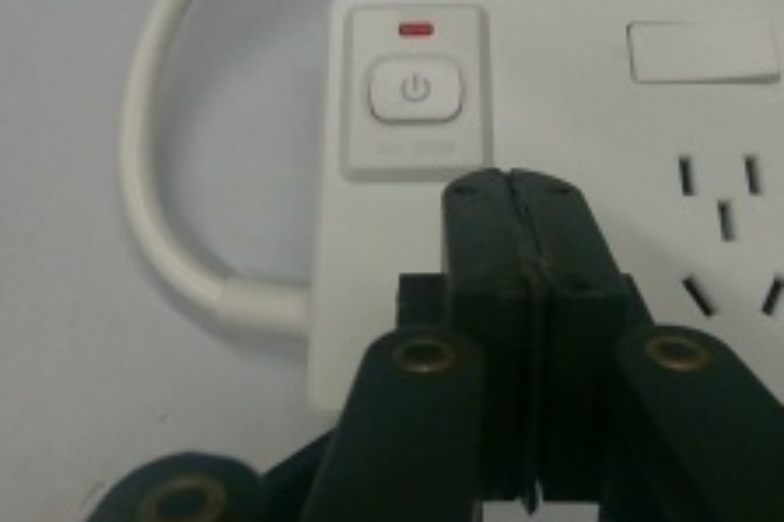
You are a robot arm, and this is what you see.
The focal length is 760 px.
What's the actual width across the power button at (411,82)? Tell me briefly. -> Probably around 1.8 cm.
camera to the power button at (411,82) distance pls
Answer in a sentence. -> The depth is 15.0 cm.
